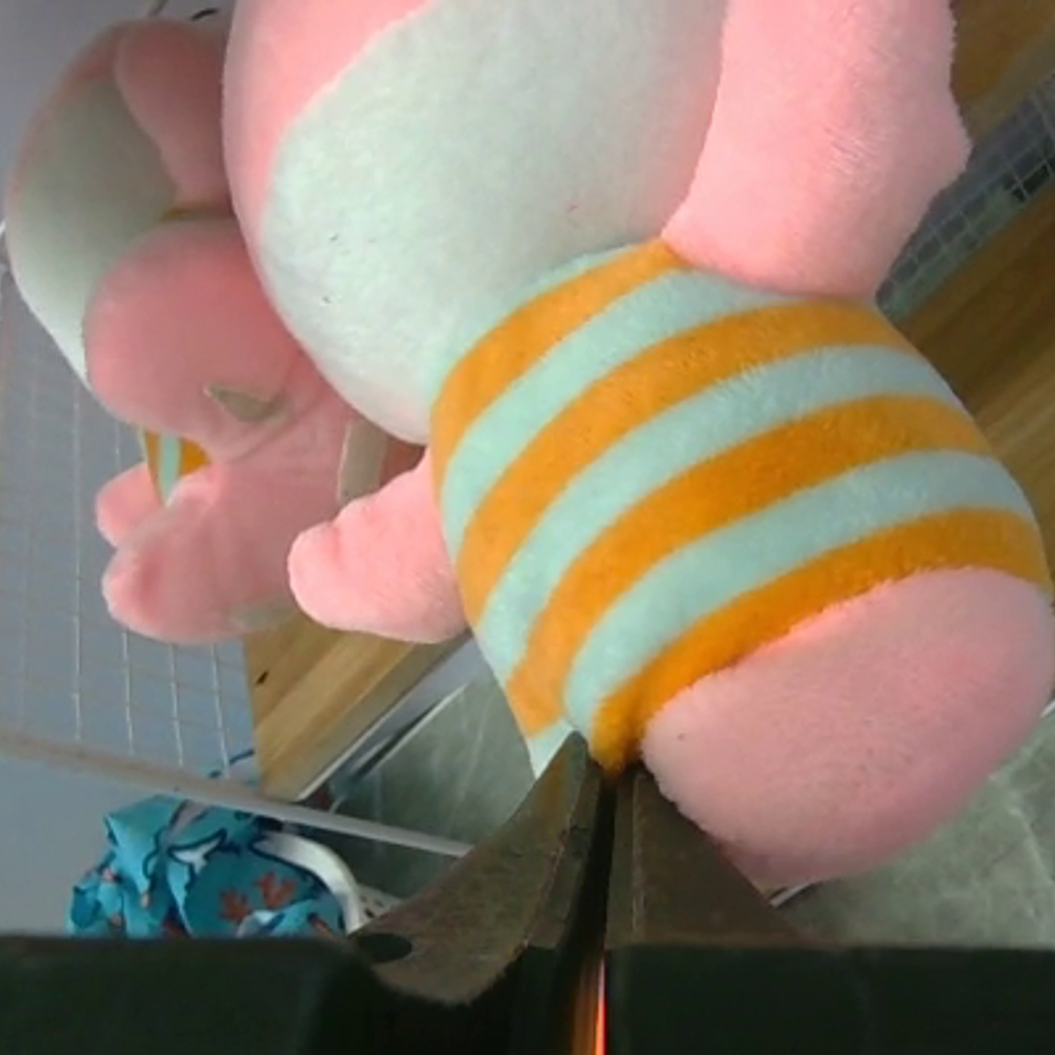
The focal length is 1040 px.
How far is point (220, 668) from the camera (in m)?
0.28
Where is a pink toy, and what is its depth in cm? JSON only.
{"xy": [584, 238], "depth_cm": 13.6}
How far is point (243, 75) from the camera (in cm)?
13.9
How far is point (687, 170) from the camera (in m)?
0.13
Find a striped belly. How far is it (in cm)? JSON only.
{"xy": [689, 460], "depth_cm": 12.3}
